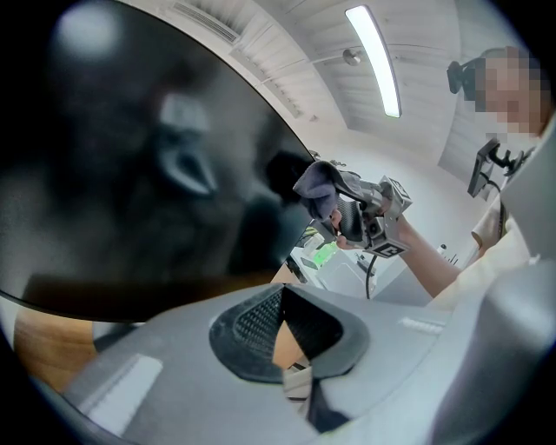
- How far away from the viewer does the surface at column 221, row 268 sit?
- about 6.8 inches
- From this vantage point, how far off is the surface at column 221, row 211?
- about 5.2 inches
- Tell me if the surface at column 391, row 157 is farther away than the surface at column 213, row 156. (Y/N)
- Y
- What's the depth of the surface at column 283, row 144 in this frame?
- about 5.4 inches
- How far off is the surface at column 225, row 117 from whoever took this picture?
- about 3.5 inches
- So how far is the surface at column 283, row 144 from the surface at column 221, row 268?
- about 7.2 inches
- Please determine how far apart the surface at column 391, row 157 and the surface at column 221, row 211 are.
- about 95.8 inches
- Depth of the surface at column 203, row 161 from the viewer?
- about 3.8 inches
